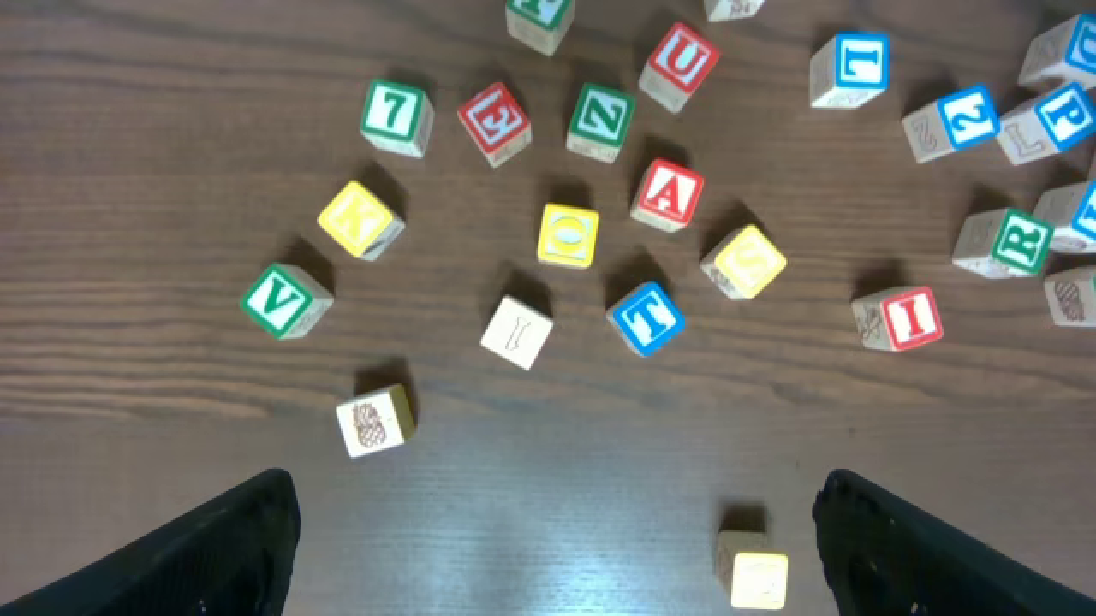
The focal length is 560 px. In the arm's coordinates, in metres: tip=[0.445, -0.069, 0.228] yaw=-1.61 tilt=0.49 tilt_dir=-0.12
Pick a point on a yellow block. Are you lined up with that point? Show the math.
Yellow block: pixel (750, 262)
Spot straight below the gripper: (532, 378)
Error right in the picture ≈ 0.117 m
Error up in the picture ≈ 0.067 m
Picture right, in the arm's axes = (cos(yaw), sin(yaw)) = (cos(-1.61), sin(-1.61)) = (-0.039, -0.999)
Picture up, in the arm's axes = (-sin(yaw), cos(yaw)) = (0.999, -0.039)
Move = error right * picture right + error up * picture up = 0.117 * (-0.039, -0.999) + 0.067 * (0.999, -0.039) = (0.062, -0.119) m
New position = tip + move = (0.445, -0.069) + (0.062, -0.119) = (0.507, -0.188) m
Distance to move = sqrt(0.062^2 + (-0.119)^2) = 0.134 m
Lined up (within 0.02 m)? 0.134 >= 0.02, so no
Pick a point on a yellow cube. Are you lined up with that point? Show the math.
Yellow cube: pixel (569, 225)
Spot straight below the gripper: (532, 378)
Error right in the picture ≈ 0.019 m
Error up in the picture ≈ 0.086 m
Picture right, in the arm's axes = (cos(yaw), sin(yaw)) = (cos(-1.61), sin(-1.61)) = (-0.039, -0.999)
Picture up, in the arm's axes = (-sin(yaw), cos(yaw)) = (0.999, -0.039)
Move = error right * picture right + error up * picture up = 0.019 * (-0.039, -0.999) + 0.086 * (0.999, -0.039) = (0.085, -0.022) m
New position = tip + move = (0.445, -0.069) + (0.085, -0.022) = (0.530, -0.091) m
Distance to move = sqrt(0.085^2 + (-0.022)^2) = 0.088 m
Lined up (within 0.02 m)? 0.088 >= 0.02, so no
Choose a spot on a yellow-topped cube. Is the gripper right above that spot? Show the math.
Yellow-topped cube: pixel (360, 221)
Spot straight below the gripper: (532, 378)
Error right in the picture ≈ -0.092 m
Error up in the picture ≈ 0.086 m
Picture right, in the arm's axes = (cos(yaw), sin(yaw)) = (cos(-1.61), sin(-1.61)) = (-0.039, -0.999)
Picture up, in the arm's axes = (-sin(yaw), cos(yaw)) = (0.999, -0.039)
Move = error right * picture right + error up * picture up = -0.092 * (-0.039, -0.999) + 0.086 * (0.999, -0.039) = (0.090, 0.089) m
New position = tip + move = (0.445, -0.069) + (0.090, 0.089) = (0.535, 0.020) m
Distance to move = sqrt(0.090^2 + 0.089^2) = 0.127 m
Lined up (within 0.02 m)? 0.127 >= 0.02, so no
